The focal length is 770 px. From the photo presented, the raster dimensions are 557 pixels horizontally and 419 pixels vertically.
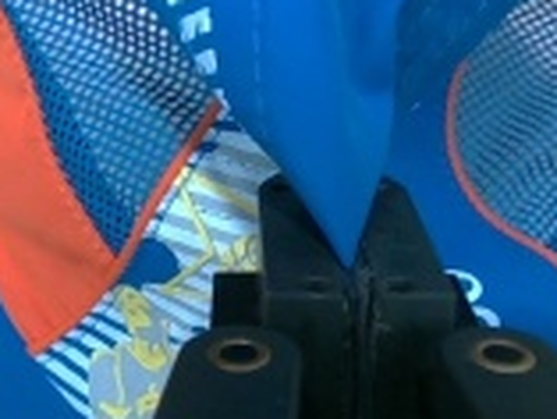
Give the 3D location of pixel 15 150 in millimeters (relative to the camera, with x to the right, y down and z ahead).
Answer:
(-47, -10, 136)

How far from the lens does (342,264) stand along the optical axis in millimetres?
89

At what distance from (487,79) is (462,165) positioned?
0.053 feet

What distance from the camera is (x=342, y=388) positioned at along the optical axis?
0.272ft

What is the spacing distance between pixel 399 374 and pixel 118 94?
70mm

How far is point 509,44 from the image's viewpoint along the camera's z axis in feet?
0.461

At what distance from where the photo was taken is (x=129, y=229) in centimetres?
13.3

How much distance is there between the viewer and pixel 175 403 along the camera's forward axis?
6.5 centimetres

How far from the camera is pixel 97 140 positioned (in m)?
0.130

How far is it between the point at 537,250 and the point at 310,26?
0.072m

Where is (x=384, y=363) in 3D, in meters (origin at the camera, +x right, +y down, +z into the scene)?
(0.011, 0.016, 0.081)

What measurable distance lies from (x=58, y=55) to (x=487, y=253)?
0.270 feet

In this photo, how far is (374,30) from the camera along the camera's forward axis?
0.099 meters

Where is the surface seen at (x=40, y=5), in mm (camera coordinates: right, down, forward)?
(-39, -34, 125)

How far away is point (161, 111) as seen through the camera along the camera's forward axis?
0.126m

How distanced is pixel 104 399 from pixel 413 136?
7.4 cm

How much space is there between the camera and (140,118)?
12.7 centimetres

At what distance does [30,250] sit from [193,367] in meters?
0.082
